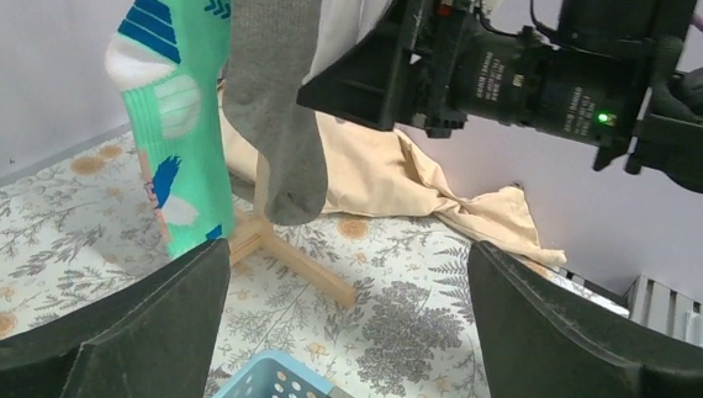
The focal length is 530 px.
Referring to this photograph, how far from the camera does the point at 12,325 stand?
0.50m

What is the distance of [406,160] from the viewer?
78.6 cm

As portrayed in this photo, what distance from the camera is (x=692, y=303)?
686 millimetres

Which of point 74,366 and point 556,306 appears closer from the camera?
point 74,366

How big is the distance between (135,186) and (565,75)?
1.799 ft

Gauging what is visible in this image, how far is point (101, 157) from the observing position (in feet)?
2.33

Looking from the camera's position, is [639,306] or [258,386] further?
[639,306]

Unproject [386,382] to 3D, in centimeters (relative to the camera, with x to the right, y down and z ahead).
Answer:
(3.5, 17.9, 52.1)

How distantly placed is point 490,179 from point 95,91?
22.45 inches

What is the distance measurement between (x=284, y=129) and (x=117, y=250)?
0.955 ft

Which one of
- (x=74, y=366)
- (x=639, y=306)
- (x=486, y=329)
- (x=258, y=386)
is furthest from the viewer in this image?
(x=639, y=306)

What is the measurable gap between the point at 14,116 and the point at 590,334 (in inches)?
28.84

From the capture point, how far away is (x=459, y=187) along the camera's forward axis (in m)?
0.80

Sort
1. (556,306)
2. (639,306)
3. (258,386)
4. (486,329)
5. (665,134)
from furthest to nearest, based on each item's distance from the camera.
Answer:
(639,306) → (258,386) → (665,134) → (486,329) → (556,306)

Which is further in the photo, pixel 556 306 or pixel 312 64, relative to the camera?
pixel 312 64

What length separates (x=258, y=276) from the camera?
0.60m

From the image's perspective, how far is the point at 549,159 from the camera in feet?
2.33

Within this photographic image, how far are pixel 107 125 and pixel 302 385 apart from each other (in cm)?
53.7

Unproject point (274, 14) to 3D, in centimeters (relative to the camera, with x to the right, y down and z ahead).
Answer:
(-5.1, -12.4, 35.1)

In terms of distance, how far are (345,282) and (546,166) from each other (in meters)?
0.33

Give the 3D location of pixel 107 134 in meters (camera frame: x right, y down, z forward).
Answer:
(-0.346, -0.092, 0.753)

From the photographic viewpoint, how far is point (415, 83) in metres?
0.34

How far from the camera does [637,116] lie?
30.5 centimetres
